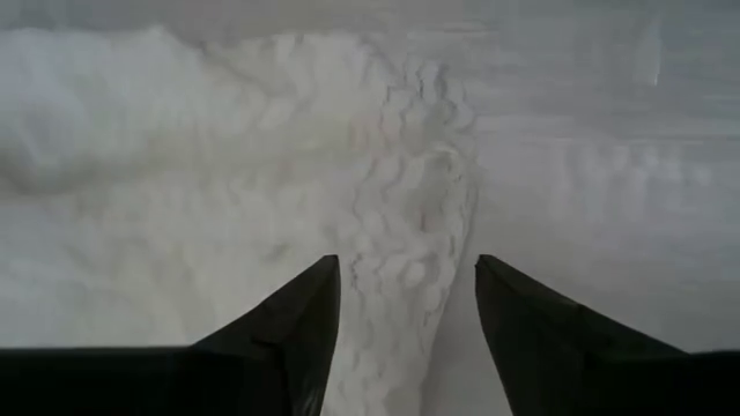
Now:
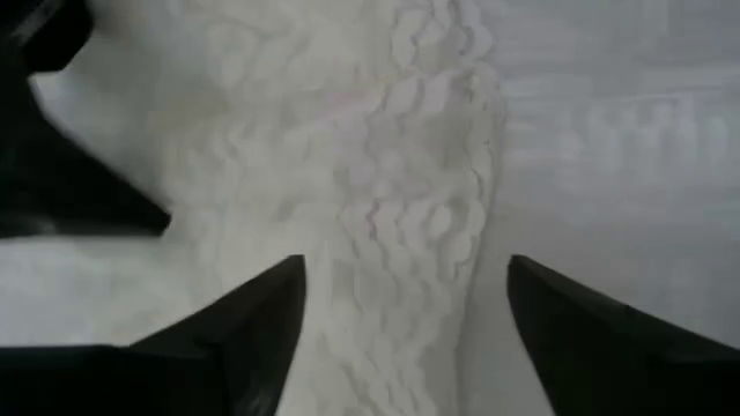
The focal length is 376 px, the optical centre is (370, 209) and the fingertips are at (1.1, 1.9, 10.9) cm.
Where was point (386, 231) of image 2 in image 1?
[365, 279]
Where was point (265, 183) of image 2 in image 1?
[259, 228]
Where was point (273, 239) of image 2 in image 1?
[262, 278]
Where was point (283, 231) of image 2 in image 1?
[273, 271]
